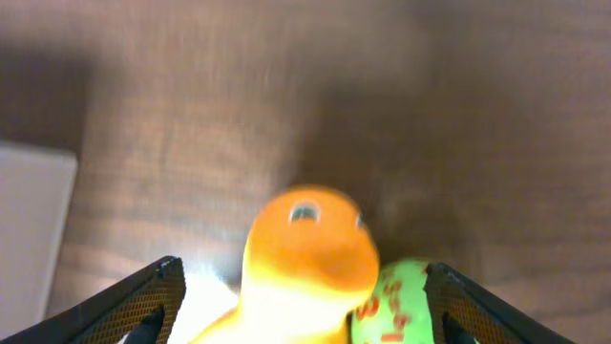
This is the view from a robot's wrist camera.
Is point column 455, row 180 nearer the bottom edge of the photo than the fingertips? no
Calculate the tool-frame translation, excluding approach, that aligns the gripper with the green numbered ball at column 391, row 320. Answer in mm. right 37 millimeters, down 40 millimeters
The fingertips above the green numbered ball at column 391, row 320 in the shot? yes
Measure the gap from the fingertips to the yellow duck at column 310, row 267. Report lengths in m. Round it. 0.03 meters
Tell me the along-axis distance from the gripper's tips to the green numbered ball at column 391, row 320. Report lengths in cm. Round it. 2 centimeters
